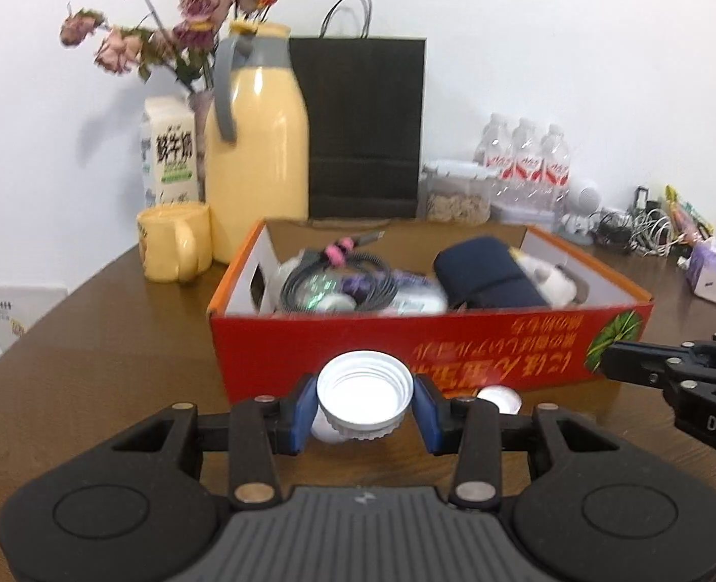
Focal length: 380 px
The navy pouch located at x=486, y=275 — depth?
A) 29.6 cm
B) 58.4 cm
A)

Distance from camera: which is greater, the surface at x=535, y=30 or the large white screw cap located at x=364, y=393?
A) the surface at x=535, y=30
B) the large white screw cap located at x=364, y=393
A)

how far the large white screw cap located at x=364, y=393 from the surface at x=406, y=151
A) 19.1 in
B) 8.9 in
A)

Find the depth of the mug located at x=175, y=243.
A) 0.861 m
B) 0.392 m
B)

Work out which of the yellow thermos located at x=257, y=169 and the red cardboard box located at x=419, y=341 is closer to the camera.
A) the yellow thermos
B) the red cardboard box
B)

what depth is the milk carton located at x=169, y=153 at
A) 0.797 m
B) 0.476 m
B)

